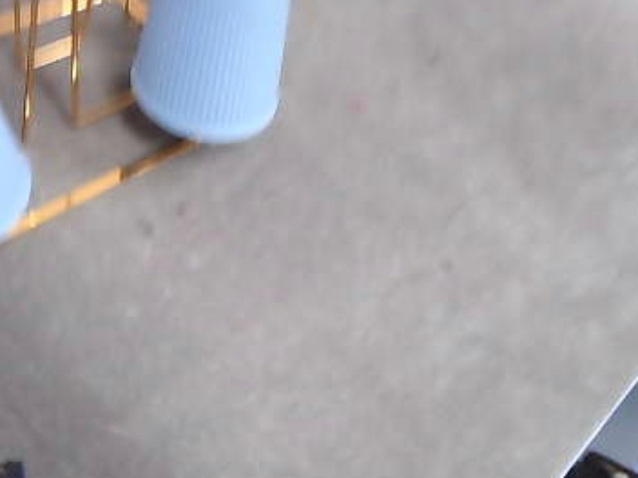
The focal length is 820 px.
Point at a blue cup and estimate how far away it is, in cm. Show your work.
Location: (205, 73)
Edges: (150, 1), (287, 18)
Size in the image = √((287 − 150)² + (18 − 1)²) = 138 px
True size ≈ 6.9 cm
Distance from the camera = focal length × true size / size in the image = 820 × 6.9 / 138 = 41.0 cm
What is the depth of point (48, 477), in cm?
37.9
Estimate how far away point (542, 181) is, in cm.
57.6
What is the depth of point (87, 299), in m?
0.43
